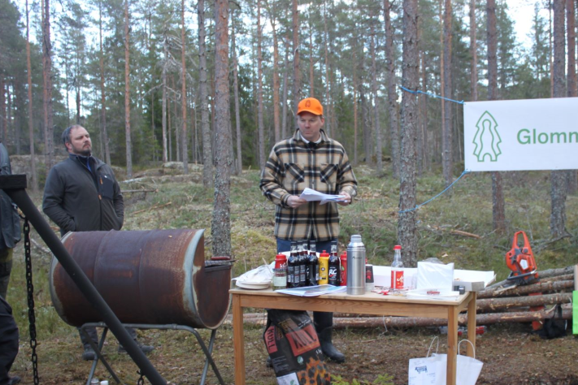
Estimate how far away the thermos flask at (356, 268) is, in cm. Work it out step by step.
Edges: (356, 234), (356, 295)
Actual span: about 37.5 cm
Span in the image = 295 - 234 = 61 px
Focal length: about 540 px
Distance from the camera = focal length * actual span / span in the image = 540 * 37.5 / 61 = 332.0 cm
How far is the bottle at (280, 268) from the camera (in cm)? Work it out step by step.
Edges: (280, 253), (279, 288)
Actual span: about 23.5 cm
Span in the image = sqrt((280 - 279)^2 + (288 - 253)^2) = 35 px
Distance from the camera = focal length * actual span / span in the image = 540 * 23.5 / 35 = 362.6 cm
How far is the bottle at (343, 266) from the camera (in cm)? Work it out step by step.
Edges: (343, 251), (343, 285)
Actual span: about 23.5 cm
Span in the image = 285 - 251 = 34 px
Distance from the camera = focal length * actual span / span in the image = 540 * 23.5 / 34 = 373.2 cm
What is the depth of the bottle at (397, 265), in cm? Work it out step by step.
Edges: (397, 244), (397, 291)
Actual span: about 29.7 cm
Span in the image = 291 - 244 = 47 px
Distance from the camera = focal length * actual span / span in the image = 540 * 29.7 / 47 = 341.2 cm
